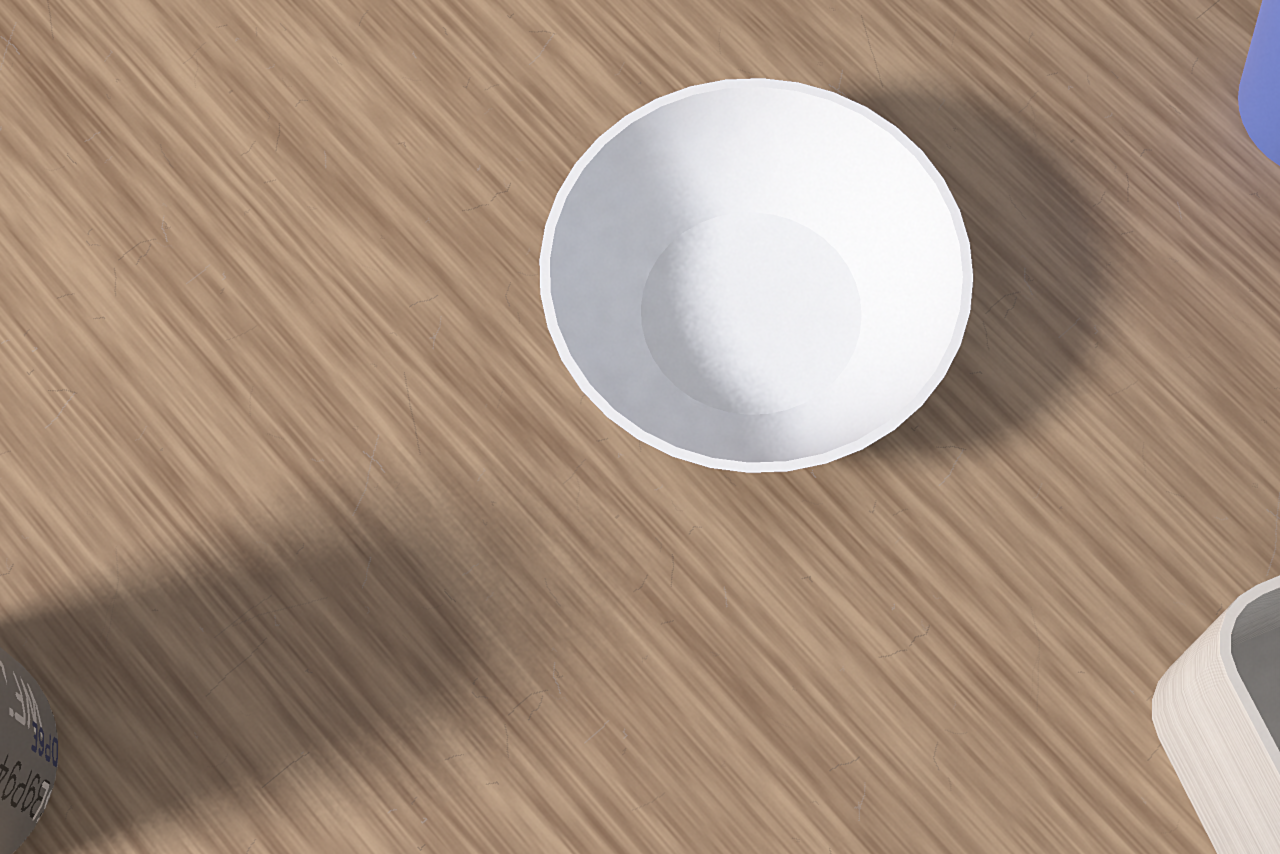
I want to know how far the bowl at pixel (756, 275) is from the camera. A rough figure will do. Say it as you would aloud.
twenty-five inches
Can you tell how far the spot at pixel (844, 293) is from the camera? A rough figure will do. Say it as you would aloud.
twenty-five inches
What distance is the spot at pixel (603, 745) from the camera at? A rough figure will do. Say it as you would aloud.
twenty-three inches
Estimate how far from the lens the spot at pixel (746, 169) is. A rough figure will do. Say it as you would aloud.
twenty-five inches
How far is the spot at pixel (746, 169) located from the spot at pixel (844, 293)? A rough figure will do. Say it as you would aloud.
two inches
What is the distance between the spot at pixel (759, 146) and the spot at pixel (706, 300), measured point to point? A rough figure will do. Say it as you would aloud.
two inches
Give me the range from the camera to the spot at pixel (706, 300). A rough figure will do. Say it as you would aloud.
twenty-five inches
